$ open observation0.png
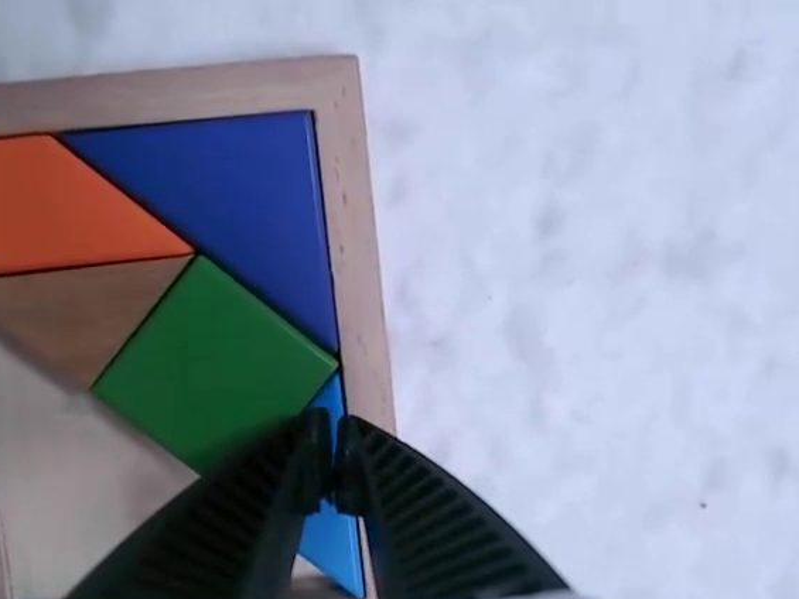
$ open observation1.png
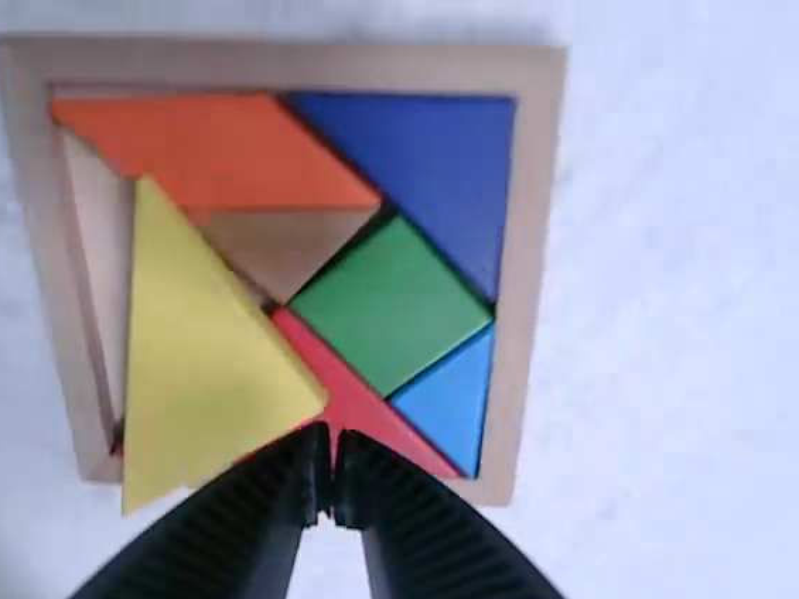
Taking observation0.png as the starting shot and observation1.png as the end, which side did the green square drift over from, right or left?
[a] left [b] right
a
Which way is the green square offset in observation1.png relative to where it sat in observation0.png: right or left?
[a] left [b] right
b
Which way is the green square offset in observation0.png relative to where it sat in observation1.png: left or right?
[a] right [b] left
b
